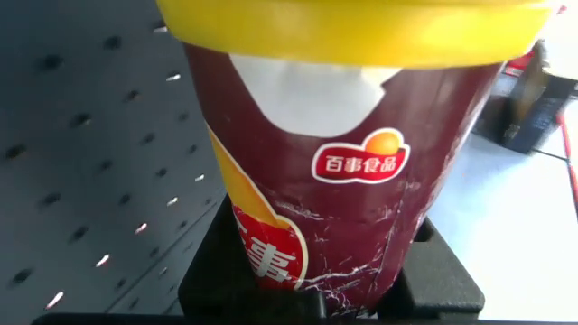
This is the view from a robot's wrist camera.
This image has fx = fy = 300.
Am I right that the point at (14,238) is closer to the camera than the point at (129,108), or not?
yes

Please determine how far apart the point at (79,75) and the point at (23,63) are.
0.018 meters

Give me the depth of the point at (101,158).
0.136 meters

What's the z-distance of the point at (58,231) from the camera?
0.129 meters

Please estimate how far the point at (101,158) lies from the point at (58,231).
0.036 meters

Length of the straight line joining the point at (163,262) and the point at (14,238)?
0.093 meters

